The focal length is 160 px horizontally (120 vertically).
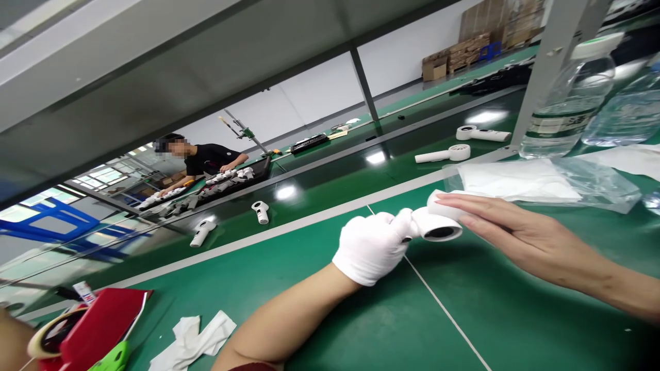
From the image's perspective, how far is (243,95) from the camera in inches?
33.10

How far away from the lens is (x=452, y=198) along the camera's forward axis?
0.618 ft

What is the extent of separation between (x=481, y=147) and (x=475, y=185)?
0.791 feet

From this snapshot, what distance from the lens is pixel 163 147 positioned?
1427 mm

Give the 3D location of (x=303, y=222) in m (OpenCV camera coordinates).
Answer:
(-0.057, 0.129, 0.428)

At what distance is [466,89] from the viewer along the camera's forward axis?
2.889 feet

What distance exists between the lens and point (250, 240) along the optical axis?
42.9 centimetres

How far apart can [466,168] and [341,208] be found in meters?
0.317

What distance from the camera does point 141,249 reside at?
2.016m

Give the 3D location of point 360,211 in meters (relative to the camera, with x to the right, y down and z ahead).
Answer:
(0.087, 0.083, 0.398)

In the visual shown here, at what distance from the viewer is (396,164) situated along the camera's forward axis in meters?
0.532

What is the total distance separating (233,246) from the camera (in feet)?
1.418

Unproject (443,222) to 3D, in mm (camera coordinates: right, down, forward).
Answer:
(134, 56, 183)

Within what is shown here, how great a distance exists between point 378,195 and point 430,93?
52.34 inches

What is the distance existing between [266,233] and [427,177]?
45.9cm

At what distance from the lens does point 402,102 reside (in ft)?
4.050

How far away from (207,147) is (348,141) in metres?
1.397

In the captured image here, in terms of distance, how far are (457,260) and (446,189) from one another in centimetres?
18.6
